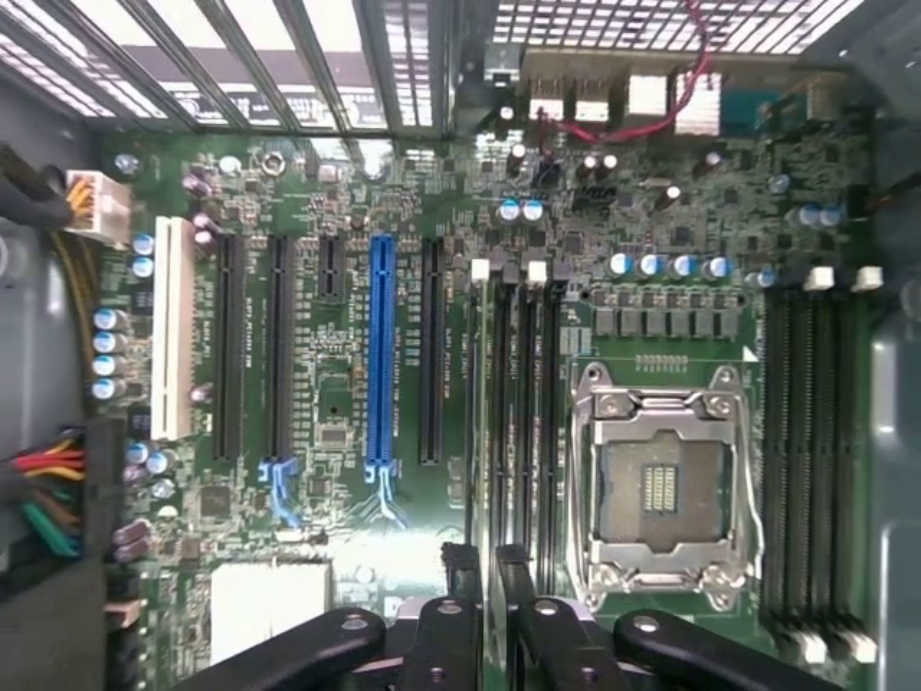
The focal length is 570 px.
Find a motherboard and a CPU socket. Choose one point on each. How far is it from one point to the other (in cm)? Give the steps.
Motherboard: pixel (561, 349), depth ≈ 23.9 cm
CPU socket: pixel (659, 482), depth ≈ 23.7 cm
Difference across the image ≈ 7.0 cm
Depth difference = 23.9 − 23.7 = 0.2 cm
Distance = √(difference across the image² + depth difference²) = √(7.0² + 0.2²) = 7.0 cm
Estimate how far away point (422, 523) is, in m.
0.24
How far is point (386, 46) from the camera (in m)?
0.17
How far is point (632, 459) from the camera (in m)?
0.24
